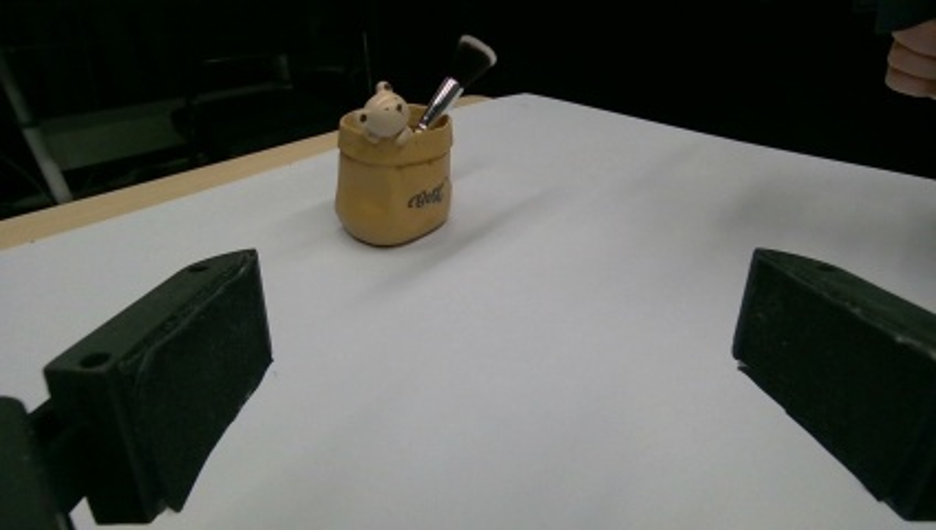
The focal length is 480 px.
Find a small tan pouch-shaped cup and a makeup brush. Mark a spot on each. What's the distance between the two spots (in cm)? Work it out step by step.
Small tan pouch-shaped cup: at (394, 184), depth: about 30.6 cm
Makeup brush: at (475, 58), depth: about 30.8 cm
Gap across the image: about 9.7 cm
Depth gap = 30.8 - 30.6 = 0.2 cm
Total distance = sqrt(gap across the image^2 + depth gap^2) = sqrt(9.7^2 + 0.2^2) = 9.7 cm
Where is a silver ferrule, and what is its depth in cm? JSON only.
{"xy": [449, 91], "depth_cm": 32.1}
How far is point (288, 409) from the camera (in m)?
0.21
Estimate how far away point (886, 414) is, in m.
0.06
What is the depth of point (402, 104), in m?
0.28
